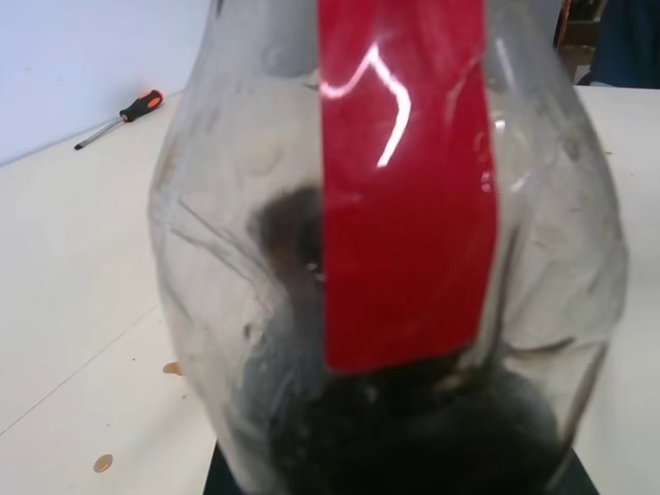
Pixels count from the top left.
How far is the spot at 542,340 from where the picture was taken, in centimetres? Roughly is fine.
13cm
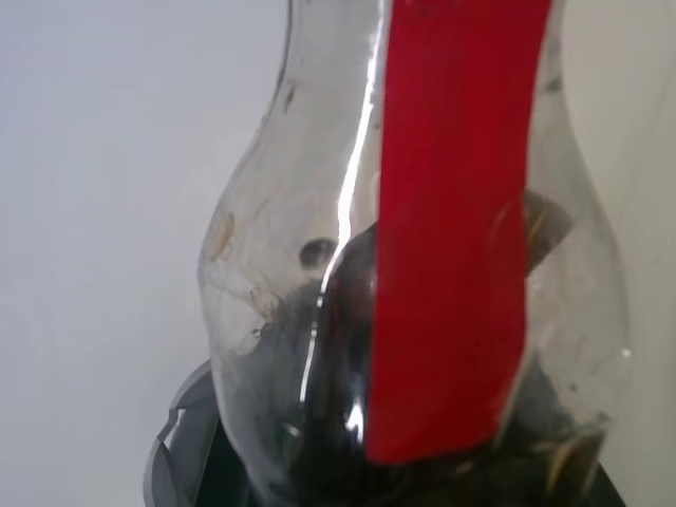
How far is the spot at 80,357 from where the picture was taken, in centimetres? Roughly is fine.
50cm
